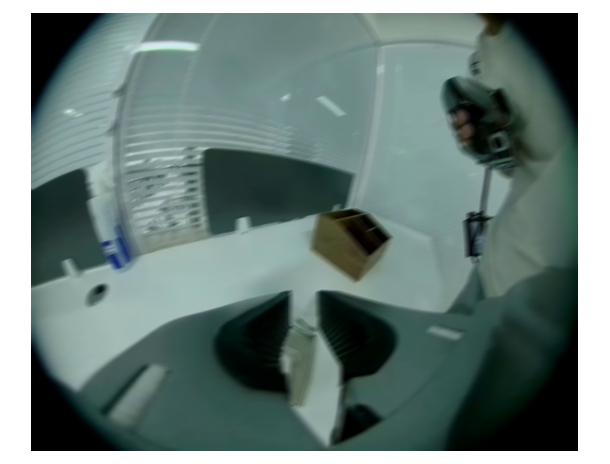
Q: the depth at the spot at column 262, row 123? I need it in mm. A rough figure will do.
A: That's 309 mm.
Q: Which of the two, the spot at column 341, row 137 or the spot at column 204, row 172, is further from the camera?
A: That's the spot at column 341, row 137.
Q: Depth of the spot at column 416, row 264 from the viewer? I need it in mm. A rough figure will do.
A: Looks like 367 mm.
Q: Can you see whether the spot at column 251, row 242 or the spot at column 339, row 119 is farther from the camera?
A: The farther one is the spot at column 339, row 119.
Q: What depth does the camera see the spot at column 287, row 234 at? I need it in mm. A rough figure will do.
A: The camera is 428 mm from the spot at column 287, row 234.
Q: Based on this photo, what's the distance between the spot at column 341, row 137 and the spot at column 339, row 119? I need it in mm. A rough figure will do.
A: 96 mm or so.
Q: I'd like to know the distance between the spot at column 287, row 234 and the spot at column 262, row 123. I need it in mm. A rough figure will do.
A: My estimate is 360 mm.
